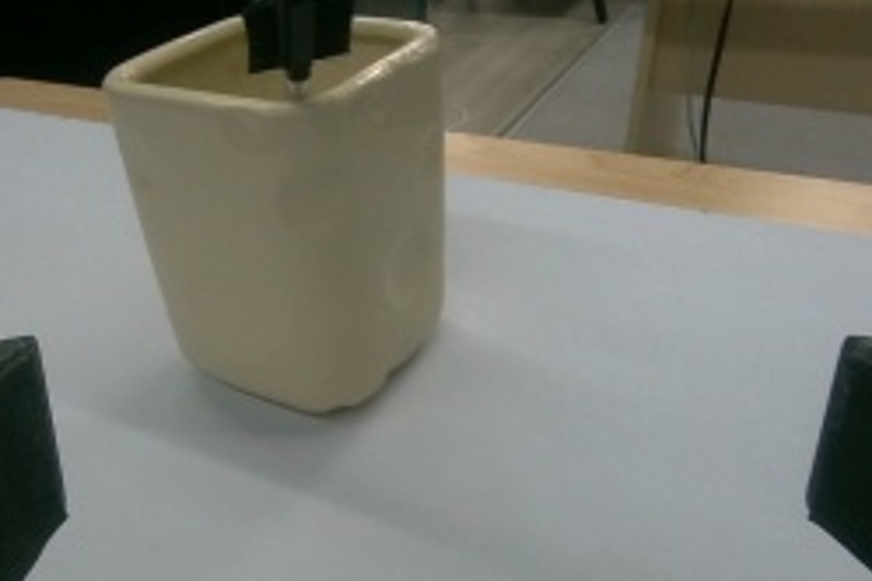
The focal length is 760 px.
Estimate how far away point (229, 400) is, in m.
0.271
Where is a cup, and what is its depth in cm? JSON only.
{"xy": [281, 208], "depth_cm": 20.7}
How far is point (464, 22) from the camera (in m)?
3.129
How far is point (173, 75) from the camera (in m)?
0.239
